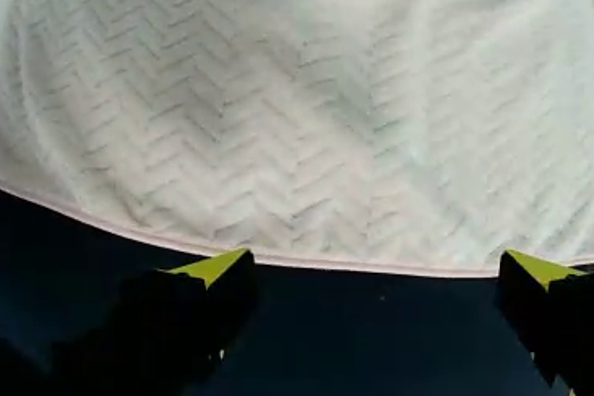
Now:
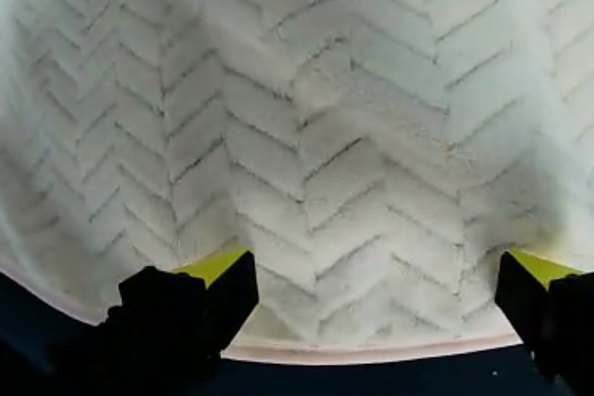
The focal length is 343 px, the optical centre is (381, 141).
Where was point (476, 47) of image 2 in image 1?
[390, 115]
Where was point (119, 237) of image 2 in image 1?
[164, 184]
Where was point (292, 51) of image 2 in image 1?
[300, 99]
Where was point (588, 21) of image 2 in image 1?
[454, 109]
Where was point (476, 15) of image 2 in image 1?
[393, 99]
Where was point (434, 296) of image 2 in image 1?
[352, 236]
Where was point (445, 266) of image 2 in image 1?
[360, 221]
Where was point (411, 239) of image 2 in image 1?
[344, 203]
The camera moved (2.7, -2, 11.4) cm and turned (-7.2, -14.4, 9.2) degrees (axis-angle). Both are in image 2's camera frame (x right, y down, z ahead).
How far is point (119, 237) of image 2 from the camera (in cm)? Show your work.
Same point in image 1: (164, 184)
Lens distortion: too large to triangulate
Depth ≈ 11.1 cm
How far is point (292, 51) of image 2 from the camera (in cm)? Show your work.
Same point in image 1: (300, 99)
Lens distortion: small
Corrected for the turn = (300, 99) rotated by (7.2, 14.4, -9.2) degrees = (378, 63)
Shift in x = 378 - 292 = 86 px
Pixels from centre = 378 - 381 = -3 px
Depth = (focal length × move right - pixels from centre × move ahead) / shift = (343 × 2.7 - (-3) × 11.4) / 86 = (926.1 - (-34.2)) / 86 = 960.3 / 86 = 11.2 cm
